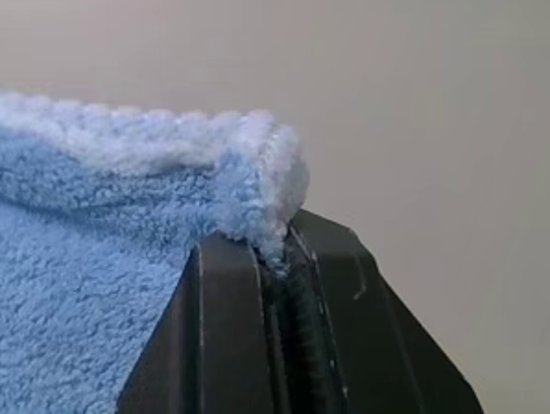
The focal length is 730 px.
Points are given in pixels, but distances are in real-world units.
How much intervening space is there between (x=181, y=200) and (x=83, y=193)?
0.081ft

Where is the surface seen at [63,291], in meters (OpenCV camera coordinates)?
(-0.032, 0.013, 0.108)

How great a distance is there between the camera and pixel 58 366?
10.1 centimetres

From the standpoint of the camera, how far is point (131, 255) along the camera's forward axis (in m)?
0.11

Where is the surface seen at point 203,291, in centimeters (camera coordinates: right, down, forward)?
(-0.7, 0.8, 7.3)

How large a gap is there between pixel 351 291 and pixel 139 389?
2.3 cm

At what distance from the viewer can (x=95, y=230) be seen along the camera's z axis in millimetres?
113

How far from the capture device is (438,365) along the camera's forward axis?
0.227ft

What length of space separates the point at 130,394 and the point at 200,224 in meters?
0.03

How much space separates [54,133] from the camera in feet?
0.40

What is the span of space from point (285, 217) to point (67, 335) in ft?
0.13

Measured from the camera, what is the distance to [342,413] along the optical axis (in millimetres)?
63

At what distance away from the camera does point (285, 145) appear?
0.10m

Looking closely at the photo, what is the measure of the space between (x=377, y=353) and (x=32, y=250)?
6.8 centimetres

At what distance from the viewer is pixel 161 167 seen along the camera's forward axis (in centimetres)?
9.9

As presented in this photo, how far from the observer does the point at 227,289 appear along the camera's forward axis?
73 mm

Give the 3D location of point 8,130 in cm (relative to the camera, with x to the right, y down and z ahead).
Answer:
(-4.8, -1.4, 12.6)

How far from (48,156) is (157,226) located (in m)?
0.03
